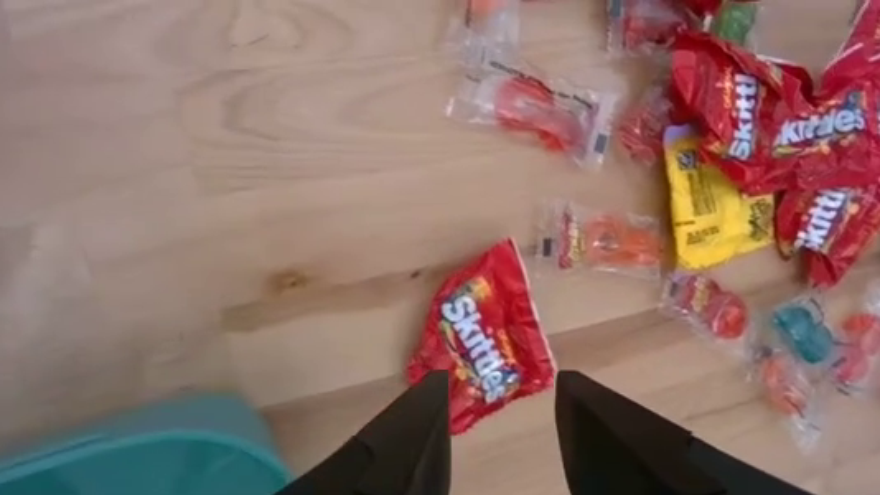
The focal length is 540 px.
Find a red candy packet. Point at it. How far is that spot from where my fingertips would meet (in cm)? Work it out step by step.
Where the fingertips would meet: pixel (502, 396), depth: about 11.0 cm
Red candy packet: pixel (483, 340), depth: about 25.2 cm
Ahead = object depth - fingertip depth = 25.2 - 11.0 = 14.2 cm
Right of the fingertips: about 0.4 cm
Down from the fingertips: about -0.1 cm
Distance = sqrt(ahead^2 + right^2 + down^2) = sqrt(14.2^2 + 0.4^2 + (-0.1)^2) = 14.2 cm
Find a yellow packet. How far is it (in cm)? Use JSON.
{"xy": [720, 216], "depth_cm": 27.4}
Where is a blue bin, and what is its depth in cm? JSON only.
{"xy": [182, 452], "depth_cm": 23.6}
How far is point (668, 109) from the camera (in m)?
0.262
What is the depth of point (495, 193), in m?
0.253
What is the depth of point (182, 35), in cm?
20.6
